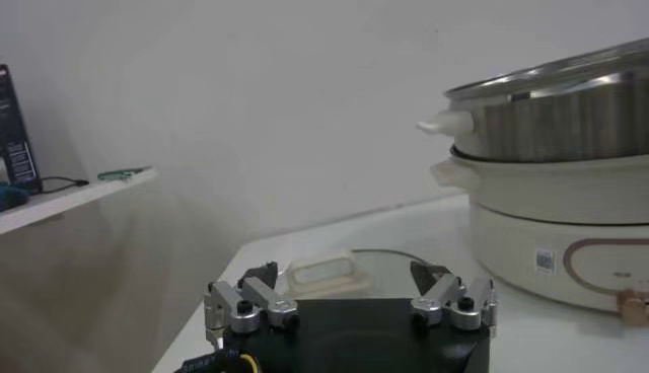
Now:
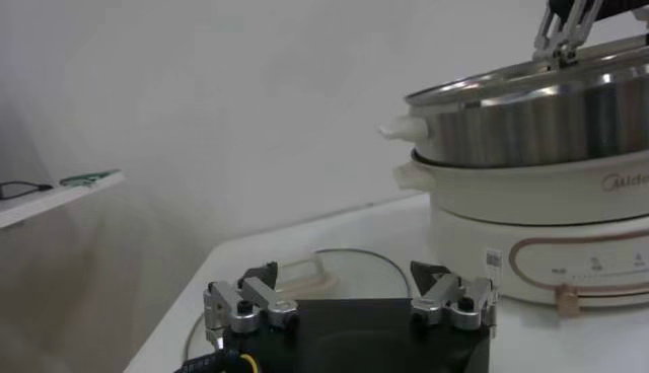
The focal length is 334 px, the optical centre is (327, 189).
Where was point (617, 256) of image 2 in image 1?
out of view
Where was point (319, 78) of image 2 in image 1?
[350, 76]
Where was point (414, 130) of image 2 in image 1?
[458, 123]
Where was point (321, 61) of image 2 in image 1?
[352, 58]
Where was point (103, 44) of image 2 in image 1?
[140, 44]
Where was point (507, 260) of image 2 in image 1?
[561, 263]
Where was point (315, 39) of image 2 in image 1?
[347, 36]
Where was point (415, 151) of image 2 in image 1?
[455, 147]
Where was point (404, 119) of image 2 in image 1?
[446, 113]
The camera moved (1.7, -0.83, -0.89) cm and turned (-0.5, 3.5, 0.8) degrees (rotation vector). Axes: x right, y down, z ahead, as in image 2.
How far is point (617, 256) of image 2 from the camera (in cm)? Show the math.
Match in image 1: out of view, so can't triangulate
Estimated depth ≈ 27.0 cm
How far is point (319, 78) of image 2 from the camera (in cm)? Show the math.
Match in image 1: (350, 76)
Lens distortion: small
Corrected for the turn = (350, 76) rotated by (0.5, -3.5, -0.8) degrees = (328, 73)
Shift in x = 328 - 319 = 9 px, too small to triangulate
Estimated depth ≈ 65.9 cm
